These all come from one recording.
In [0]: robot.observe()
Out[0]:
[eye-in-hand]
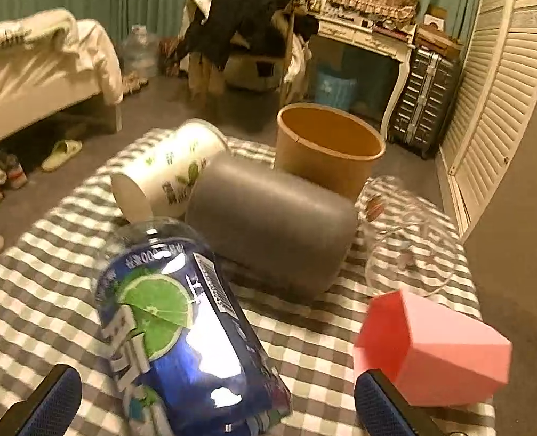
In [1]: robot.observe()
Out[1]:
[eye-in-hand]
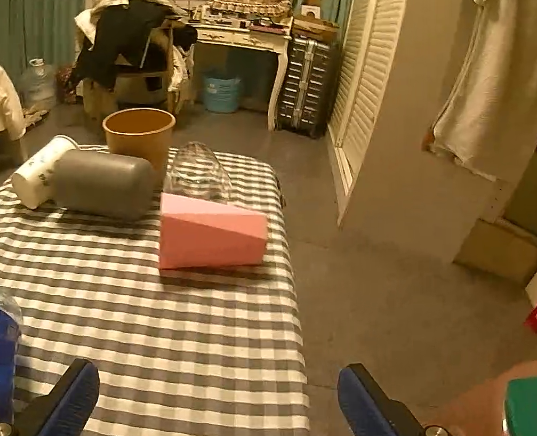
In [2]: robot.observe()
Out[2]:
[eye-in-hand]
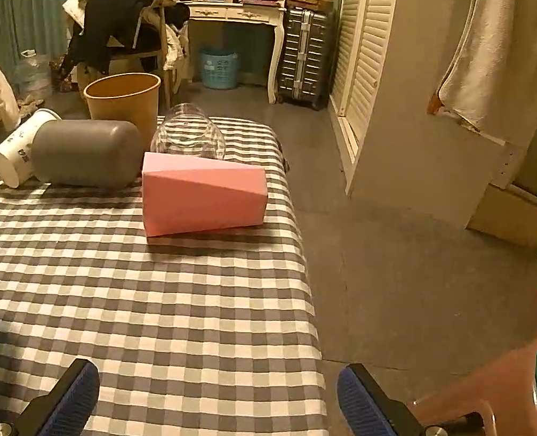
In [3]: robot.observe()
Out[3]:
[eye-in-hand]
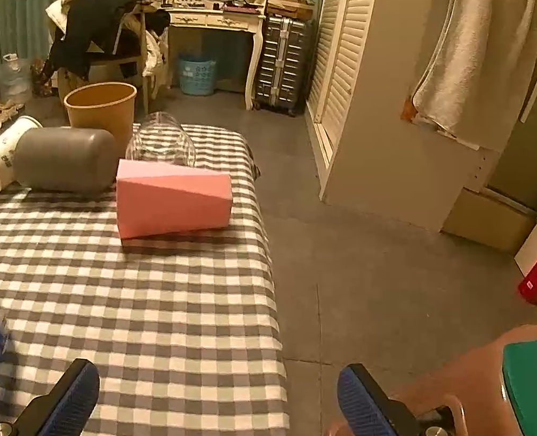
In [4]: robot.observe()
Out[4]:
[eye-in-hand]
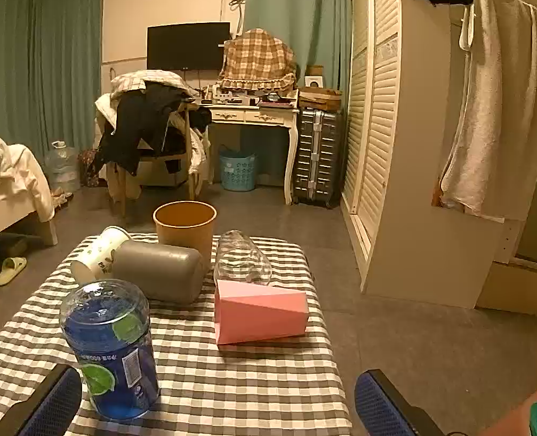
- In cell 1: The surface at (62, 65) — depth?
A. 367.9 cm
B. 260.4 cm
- B
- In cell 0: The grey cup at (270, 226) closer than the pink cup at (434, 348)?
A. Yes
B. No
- B
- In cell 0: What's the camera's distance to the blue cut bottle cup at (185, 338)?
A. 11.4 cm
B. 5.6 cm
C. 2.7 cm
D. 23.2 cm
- A
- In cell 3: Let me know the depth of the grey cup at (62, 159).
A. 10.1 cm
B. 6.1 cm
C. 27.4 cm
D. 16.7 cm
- C
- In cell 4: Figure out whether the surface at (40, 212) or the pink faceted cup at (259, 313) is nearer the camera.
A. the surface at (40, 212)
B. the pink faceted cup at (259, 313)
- B
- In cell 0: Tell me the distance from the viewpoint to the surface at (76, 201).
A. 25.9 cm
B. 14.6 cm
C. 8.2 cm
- A
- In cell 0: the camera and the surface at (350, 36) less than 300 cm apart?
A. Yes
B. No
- A
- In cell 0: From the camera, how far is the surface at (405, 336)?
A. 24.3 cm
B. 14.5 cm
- B
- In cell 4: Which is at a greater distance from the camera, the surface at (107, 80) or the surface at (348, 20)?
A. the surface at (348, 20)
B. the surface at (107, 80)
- B
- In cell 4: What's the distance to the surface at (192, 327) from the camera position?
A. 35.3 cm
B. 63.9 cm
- A
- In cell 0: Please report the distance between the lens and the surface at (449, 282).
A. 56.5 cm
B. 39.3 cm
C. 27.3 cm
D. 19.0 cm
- C
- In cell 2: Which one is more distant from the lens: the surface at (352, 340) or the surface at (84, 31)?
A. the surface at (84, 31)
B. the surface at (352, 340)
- A
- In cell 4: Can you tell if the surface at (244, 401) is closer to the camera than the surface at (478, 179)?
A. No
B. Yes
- B
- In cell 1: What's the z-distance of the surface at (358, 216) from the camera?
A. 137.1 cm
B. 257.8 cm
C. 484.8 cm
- A
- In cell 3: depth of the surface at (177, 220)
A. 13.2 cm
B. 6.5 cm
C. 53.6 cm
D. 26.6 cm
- D
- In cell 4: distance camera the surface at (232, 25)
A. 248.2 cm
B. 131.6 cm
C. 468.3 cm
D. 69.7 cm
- A
